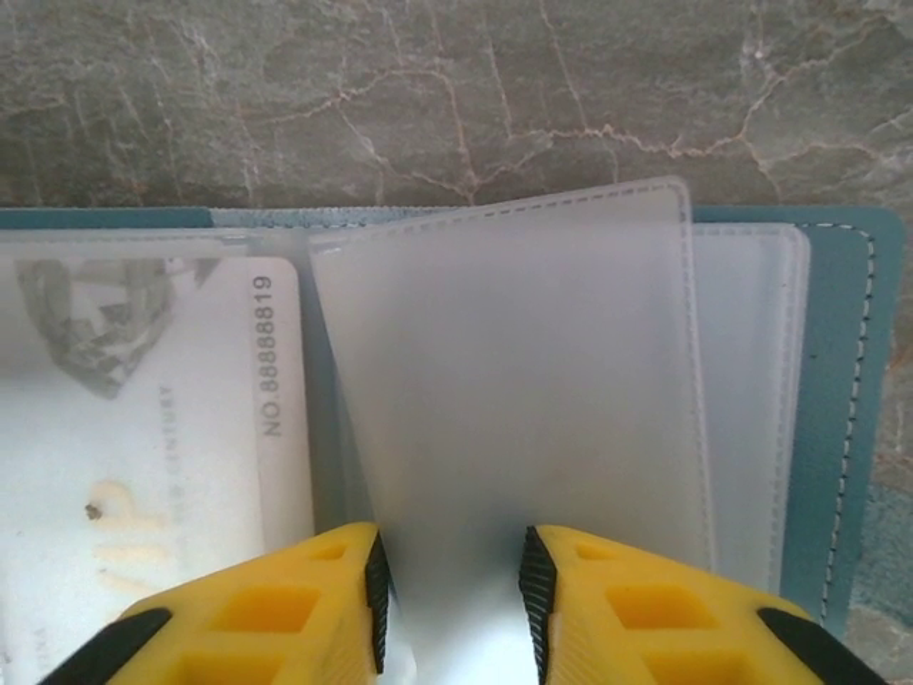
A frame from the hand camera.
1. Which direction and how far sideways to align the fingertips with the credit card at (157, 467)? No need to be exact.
About 5 cm left.
